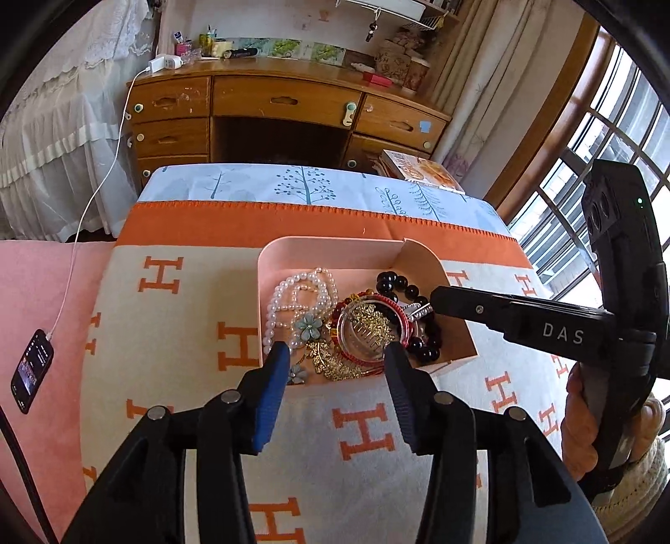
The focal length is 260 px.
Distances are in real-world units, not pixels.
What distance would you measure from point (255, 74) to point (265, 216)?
0.65m

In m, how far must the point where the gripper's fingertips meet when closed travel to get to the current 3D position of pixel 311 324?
0.07

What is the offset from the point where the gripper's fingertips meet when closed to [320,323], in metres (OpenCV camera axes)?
(-0.010, -0.004, 0.068)

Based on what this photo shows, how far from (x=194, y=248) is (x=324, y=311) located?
0.15m

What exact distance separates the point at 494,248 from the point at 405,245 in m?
0.24

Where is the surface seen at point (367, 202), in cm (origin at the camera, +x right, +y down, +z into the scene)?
(4.9, -11.7, 35.7)

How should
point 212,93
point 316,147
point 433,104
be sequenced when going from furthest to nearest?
point 316,147 > point 433,104 > point 212,93

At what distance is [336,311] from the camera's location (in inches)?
8.03

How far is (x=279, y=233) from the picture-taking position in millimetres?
280

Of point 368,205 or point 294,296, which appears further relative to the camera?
point 368,205

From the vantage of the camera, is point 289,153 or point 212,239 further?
point 289,153

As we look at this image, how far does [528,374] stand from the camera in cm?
25.1

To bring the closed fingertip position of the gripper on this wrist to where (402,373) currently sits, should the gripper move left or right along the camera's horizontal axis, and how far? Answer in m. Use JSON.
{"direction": "right", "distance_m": 0.027}

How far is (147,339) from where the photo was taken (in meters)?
0.18

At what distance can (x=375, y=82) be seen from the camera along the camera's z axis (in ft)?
2.39

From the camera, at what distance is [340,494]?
0.15 m

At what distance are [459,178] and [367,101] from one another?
487 mm

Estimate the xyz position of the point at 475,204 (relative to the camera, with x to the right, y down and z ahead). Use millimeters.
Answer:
(297, -168, 465)

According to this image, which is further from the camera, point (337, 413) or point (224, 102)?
point (224, 102)

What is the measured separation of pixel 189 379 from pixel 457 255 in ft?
1.17

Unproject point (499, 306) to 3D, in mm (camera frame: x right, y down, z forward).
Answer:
(91, 12, 120)

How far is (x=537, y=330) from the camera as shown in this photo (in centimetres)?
8.5

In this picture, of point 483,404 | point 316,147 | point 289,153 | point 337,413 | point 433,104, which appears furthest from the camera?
point 289,153

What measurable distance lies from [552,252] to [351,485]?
91.0 cm

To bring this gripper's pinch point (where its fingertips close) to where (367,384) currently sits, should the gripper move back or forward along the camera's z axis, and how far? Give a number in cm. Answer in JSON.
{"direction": "forward", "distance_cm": 4.9}

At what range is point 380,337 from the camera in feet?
0.68

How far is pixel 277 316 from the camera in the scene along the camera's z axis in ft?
0.73
